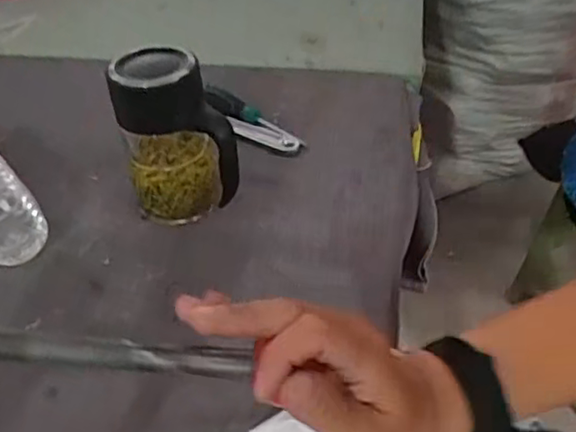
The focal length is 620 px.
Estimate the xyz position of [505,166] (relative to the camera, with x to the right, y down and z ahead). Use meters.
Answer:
(0.618, -0.141, 1.779)

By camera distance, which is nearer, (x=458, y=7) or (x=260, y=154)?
(x=260, y=154)

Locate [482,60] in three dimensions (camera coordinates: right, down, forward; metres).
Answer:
(0.506, -0.405, 1.633)

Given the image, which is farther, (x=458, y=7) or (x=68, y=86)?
(x=458, y=7)

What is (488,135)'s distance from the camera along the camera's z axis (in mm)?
1716

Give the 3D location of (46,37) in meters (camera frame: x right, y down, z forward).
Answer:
(-0.379, -0.280, 0.972)

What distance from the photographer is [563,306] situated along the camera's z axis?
0.40 m

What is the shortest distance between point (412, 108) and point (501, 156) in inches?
40.14

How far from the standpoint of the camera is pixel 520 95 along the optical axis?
5.459 ft

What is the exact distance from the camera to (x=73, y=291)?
0.54 metres

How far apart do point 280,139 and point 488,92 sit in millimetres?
1106

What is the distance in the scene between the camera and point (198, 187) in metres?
0.59

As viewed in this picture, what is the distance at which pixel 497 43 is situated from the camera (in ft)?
5.32

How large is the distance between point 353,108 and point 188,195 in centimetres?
28.2

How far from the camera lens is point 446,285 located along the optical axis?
1.56 meters

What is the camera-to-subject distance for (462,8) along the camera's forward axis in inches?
61.90

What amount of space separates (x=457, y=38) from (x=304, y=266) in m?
1.26

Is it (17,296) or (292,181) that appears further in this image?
(292,181)

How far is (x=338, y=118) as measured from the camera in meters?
0.78

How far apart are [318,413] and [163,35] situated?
40.15 inches

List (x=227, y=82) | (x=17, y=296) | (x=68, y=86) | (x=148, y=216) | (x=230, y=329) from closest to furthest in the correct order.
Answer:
(x=230, y=329) → (x=17, y=296) → (x=148, y=216) → (x=227, y=82) → (x=68, y=86)

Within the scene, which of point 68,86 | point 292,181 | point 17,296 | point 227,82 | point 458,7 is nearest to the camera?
point 17,296

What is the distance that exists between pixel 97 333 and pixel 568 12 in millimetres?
1573
